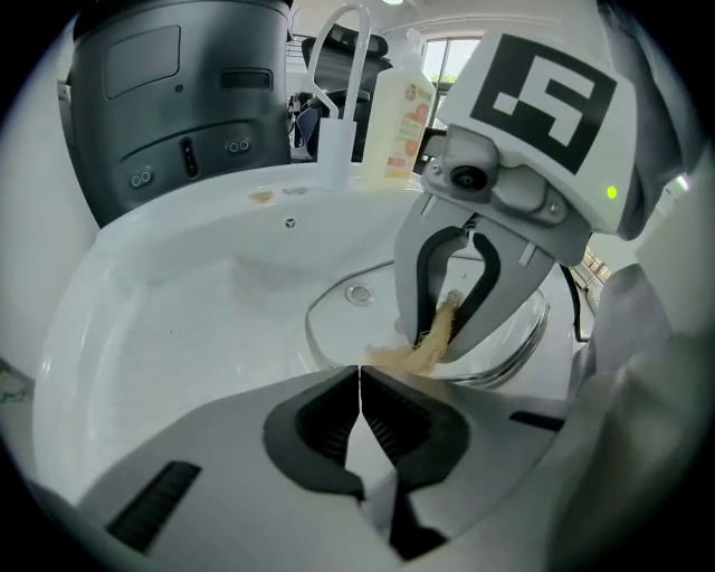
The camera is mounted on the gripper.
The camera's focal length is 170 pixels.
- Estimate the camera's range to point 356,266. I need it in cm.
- 36.5 cm
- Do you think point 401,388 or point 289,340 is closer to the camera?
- point 401,388
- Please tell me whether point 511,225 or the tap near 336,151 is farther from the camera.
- the tap near 336,151
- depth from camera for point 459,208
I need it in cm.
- 10.3 cm
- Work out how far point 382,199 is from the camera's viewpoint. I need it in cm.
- 31.0 cm
